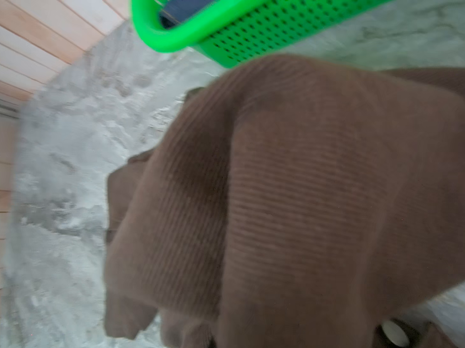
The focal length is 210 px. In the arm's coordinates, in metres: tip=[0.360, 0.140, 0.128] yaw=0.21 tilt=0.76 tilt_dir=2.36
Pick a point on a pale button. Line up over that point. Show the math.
Pale button: at (395, 333)
Where the gripper would land: (306, 262)
Error right in the image ≈ 0.063 m
Error up in the image ≈ -0.038 m
Image right, in the arm's axes = (cos(yaw), sin(yaw)) = (cos(0.21), sin(0.21)) = (0.978, 0.208)
Image up, in the arm's axes = (-sin(yaw), cos(yaw)) = (-0.208, 0.978)
Move = error right × image right + error up × image up = 0.063 × (0.978, 0.208) + (-0.038) × (-0.208, 0.978) = (0.070, -0.024) m
New position = tip + move = (0.360, 0.140) + (0.070, -0.024) = (0.430, 0.116) m
Length of the move = √(0.070² + (-0.024)²) = 0.074 m
Lined up already (within 0.02 m)? 0.074 ≥ 0.02, so no
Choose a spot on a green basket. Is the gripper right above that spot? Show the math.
Green basket: at (236, 30)
Where the gripper would land: (306, 262)
Error right in the image ≈ -0.036 m
Error up in the image ≈ 0.186 m
Image right, in the arm's axes = (cos(yaw), sin(yaw)) = (cos(0.21), sin(0.21)) = (0.978, 0.208)
Image up, in the arm's axes = (-sin(yaw), cos(yaw)) = (-0.208, 0.978)
Move = error right × image right + error up × image up = -0.036 × (0.978, 0.208) + 0.186 × (-0.208, 0.978) = (-0.074, 0.174) m
New position = tip + move = (0.360, 0.140) + (-0.074, 0.174) = (0.286, 0.314) m
Length of the move = √((-0.074)² + 0.174²) = 0.189 m
Lined up (within 0.02 m)? 0.189 ≥ 0.02, so no
